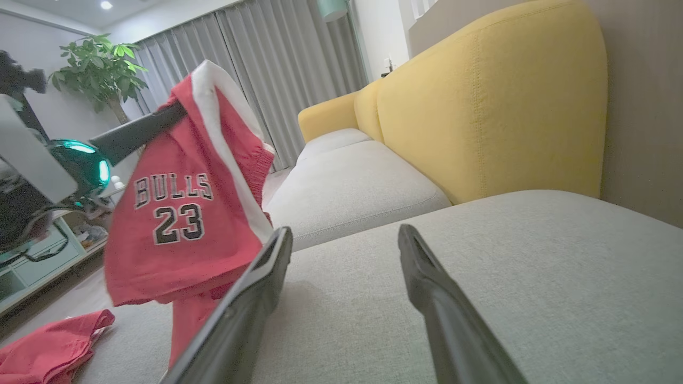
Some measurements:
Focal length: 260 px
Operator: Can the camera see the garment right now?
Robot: yes
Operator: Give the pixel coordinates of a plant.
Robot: [99, 64]
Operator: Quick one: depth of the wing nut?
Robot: can't see any wing nut
